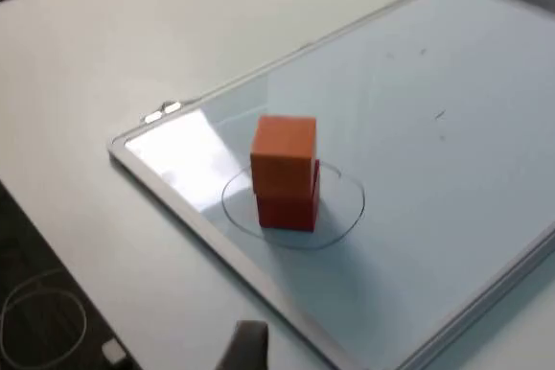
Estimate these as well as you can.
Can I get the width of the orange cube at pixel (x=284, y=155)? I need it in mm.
51
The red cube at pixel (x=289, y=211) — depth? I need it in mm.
504
